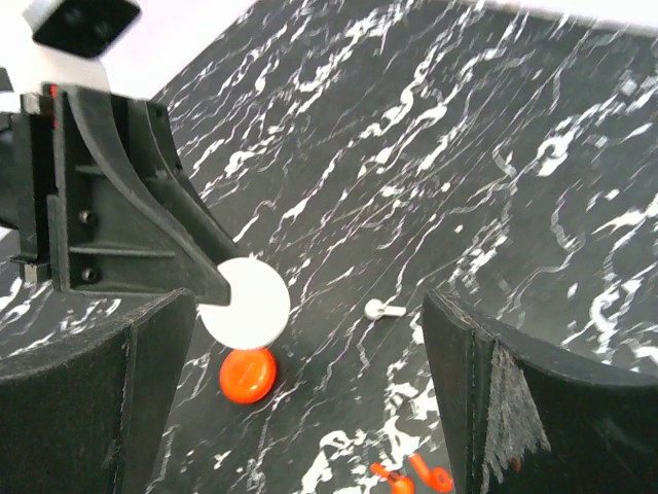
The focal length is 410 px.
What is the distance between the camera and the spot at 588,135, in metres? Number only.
0.368
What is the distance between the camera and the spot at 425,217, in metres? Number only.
0.380
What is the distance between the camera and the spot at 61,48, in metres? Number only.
0.193
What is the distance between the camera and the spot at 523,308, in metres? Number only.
0.313
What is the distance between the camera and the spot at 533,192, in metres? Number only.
0.357
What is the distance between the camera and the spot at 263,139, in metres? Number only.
0.508
